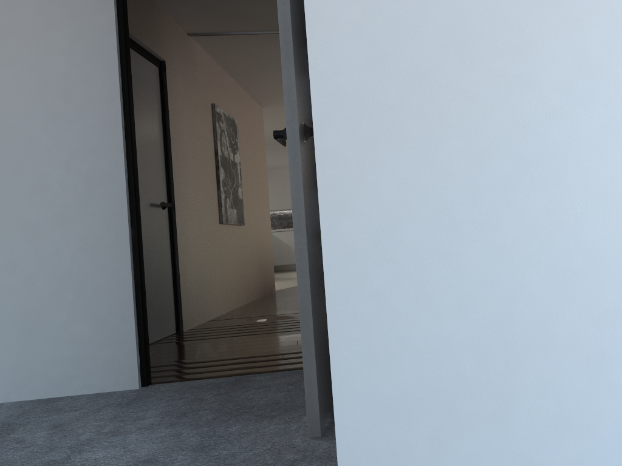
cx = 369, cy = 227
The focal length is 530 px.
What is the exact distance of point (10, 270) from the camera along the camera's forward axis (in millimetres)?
2373

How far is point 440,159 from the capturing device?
3.45 feet

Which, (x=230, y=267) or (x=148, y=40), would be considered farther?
(x=230, y=267)

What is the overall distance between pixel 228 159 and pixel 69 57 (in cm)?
304

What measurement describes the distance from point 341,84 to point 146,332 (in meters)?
1.89

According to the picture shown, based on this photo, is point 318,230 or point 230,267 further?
point 230,267

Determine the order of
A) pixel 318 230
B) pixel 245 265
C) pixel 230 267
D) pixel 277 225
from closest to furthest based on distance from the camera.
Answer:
pixel 318 230, pixel 230 267, pixel 245 265, pixel 277 225

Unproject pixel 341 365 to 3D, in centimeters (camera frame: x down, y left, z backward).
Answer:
(27, 6, -105)

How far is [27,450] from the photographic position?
172 cm

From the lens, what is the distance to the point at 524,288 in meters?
1.04

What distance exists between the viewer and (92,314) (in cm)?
241

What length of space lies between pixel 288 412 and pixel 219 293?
3234 mm

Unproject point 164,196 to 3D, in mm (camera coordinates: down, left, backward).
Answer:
(-236, 1545, -4019)

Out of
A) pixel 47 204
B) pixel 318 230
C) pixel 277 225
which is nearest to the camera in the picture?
pixel 318 230

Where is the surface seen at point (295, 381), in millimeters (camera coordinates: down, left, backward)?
(676, 326, -2340)

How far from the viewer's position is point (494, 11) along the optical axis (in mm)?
1054

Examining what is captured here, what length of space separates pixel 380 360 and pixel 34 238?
204cm

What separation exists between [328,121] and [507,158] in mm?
359

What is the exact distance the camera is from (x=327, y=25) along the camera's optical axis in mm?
1067

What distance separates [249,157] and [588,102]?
5708mm

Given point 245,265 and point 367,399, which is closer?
point 367,399

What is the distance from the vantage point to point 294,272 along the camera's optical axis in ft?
38.2

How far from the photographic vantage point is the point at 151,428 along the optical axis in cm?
185
